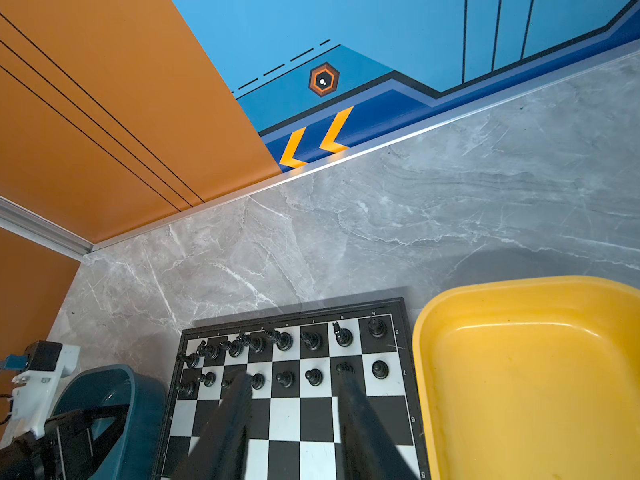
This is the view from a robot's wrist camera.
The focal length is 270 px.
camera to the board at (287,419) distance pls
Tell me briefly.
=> 28.6 cm, roughly.
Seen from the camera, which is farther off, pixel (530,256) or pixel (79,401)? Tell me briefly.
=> Pixel (79,401) is further.
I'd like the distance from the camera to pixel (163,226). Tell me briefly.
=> 57.0 cm, roughly.
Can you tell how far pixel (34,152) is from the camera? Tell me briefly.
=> Close to 44.8 cm.
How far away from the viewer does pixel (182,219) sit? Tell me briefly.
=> It's roughly 55.7 cm from the lens.
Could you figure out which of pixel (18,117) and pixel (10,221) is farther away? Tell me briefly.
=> Pixel (10,221) is deeper.
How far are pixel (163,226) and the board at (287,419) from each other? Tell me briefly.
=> roughly 47.1 cm
